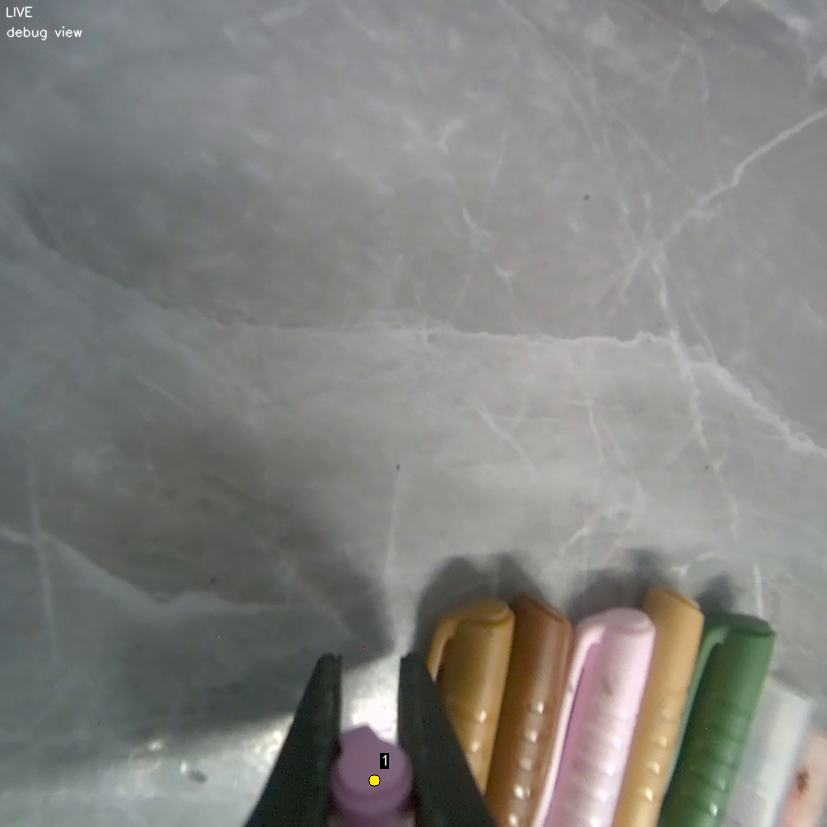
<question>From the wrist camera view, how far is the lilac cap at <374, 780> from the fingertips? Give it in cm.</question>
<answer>3.1 centimeters.</answer>
